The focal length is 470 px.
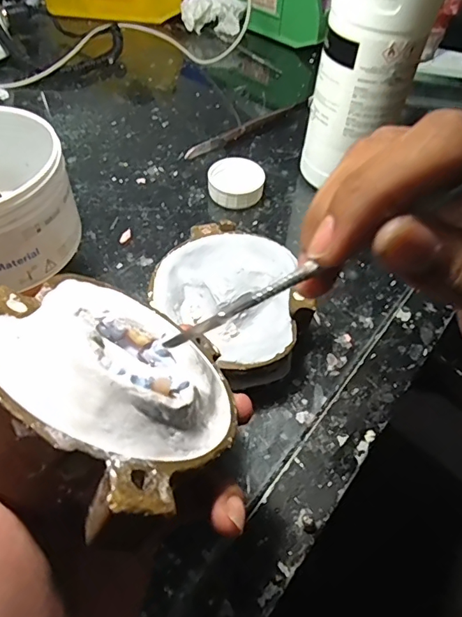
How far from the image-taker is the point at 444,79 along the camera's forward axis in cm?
53.6

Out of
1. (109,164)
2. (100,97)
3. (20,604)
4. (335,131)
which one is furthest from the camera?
(100,97)

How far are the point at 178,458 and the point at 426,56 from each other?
54.0 cm

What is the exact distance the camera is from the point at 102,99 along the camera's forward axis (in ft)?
1.547

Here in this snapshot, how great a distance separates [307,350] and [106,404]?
18.3 cm

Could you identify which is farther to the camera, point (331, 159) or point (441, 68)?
point (441, 68)

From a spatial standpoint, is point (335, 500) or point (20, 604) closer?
point (20, 604)

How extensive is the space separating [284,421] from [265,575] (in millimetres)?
78

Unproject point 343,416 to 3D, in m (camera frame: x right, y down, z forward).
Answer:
(0.065, 0.063, 0.271)

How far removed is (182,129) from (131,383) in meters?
0.366

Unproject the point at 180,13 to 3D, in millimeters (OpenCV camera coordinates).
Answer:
(-60, -355, 563)

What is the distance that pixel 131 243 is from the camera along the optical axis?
0.346 meters

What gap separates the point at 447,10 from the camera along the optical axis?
46.7 cm

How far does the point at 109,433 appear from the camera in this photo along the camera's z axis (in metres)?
0.128

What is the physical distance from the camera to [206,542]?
228 mm

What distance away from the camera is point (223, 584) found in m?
0.217

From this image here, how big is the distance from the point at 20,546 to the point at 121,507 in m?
0.034

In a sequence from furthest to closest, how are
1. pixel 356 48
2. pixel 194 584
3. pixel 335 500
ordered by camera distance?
pixel 356 48
pixel 335 500
pixel 194 584

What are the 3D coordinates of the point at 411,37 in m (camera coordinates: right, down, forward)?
(0.113, -0.170, 0.293)

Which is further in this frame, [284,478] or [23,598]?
[284,478]

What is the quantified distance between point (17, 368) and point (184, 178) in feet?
0.988

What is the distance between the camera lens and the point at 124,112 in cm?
45.6

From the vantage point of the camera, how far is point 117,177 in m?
0.396
